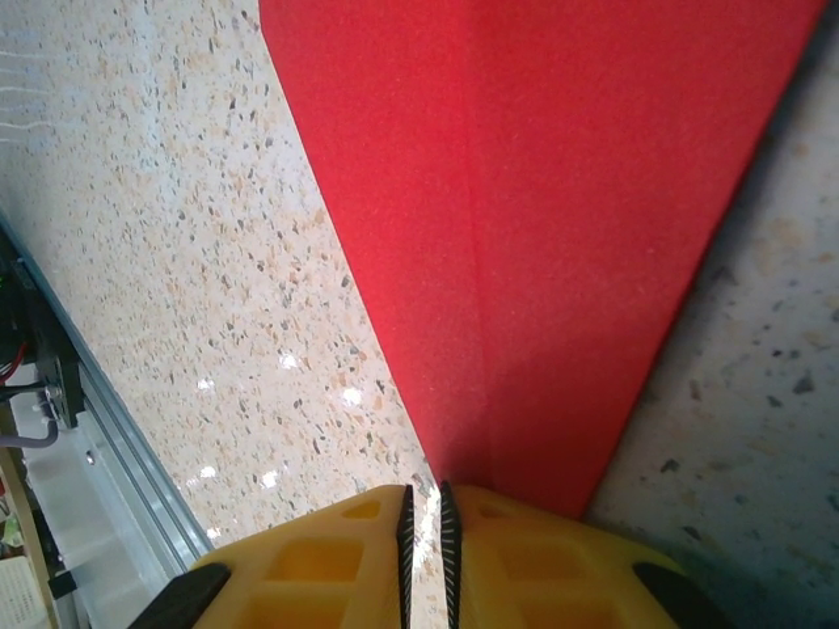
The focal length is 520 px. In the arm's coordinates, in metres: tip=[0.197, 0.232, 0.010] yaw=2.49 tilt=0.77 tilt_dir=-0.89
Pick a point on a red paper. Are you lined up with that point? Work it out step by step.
Red paper: pixel (528, 163)
Where the gripper would land if it went straight down: (451, 494)
Gap right in the picture ~ 0.015 m
Gap up in the picture ~ 0.060 m
Picture right, in the arm's axes = (cos(yaw), sin(yaw)) = (cos(2.49), sin(2.49)) = (-0.795, 0.606)
Picture up, in the arm's axes = (-sin(yaw), cos(yaw)) = (-0.606, -0.795)
Move = gap right * picture right + gap up * picture up = 0.015 * (-0.795, 0.606) + 0.060 * (-0.606, -0.795) = (-0.048, -0.039) m
Target = tip + move = (0.197, 0.232) + (-0.048, -0.039) = (0.149, 0.193) m
Length of the move = sqrt((-0.048)**2 + (-0.039)**2) = 0.062 m
Lined up (within 0.02 m)? 0.062 >= 0.02, so no
